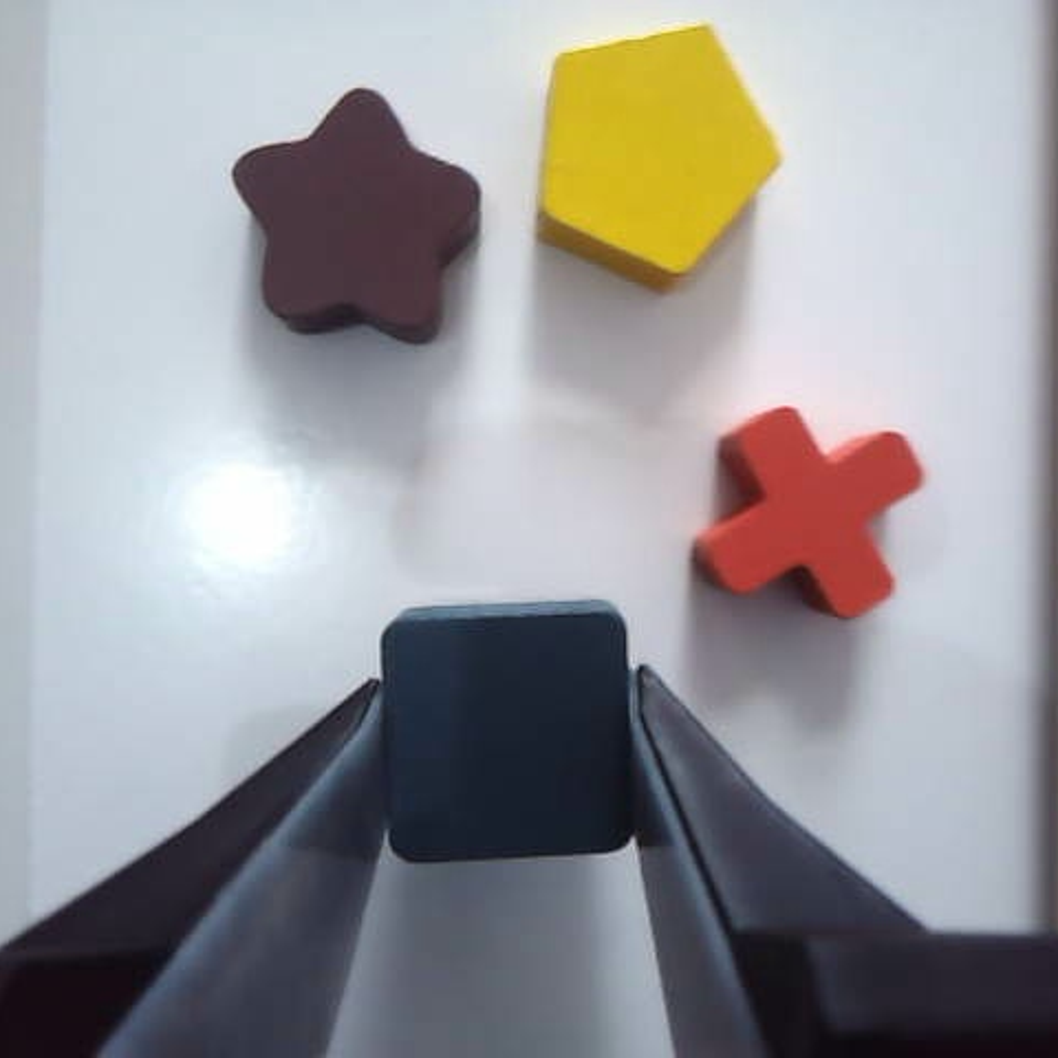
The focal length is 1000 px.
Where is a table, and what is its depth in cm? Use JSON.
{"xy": [514, 463], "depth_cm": 16.0}
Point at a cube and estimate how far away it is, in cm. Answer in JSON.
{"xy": [508, 730], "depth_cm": 11.1}
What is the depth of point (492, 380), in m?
0.160
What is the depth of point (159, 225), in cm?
15.4
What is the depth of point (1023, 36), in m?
0.165
